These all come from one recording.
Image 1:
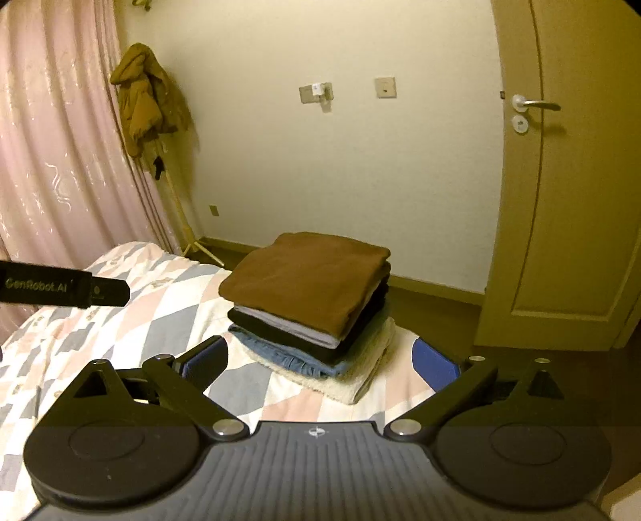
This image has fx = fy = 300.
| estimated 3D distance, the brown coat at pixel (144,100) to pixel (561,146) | 2.02 metres. |
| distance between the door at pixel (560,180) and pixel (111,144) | 2.35 metres. |
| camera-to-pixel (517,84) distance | 0.59 metres. |
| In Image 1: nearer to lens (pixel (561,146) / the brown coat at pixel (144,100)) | Pixel (561,146). |
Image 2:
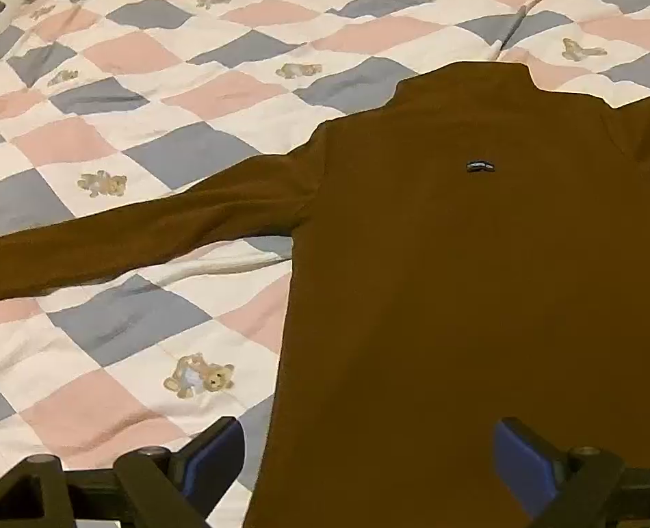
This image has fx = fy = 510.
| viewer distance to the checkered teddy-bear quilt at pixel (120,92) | 0.83 metres. |
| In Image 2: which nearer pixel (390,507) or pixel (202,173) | Pixel (390,507). |
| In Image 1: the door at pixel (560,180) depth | 0.69 metres. |
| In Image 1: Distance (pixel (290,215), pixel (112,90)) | 1.51 metres. |
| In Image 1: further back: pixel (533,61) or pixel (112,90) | Pixel (112,90). |
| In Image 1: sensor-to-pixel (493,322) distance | 1.10 metres. |
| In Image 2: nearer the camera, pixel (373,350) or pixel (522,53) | Pixel (373,350). |
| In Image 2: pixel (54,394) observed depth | 0.52 metres. |
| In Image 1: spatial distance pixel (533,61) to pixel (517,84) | 0.10 metres. |
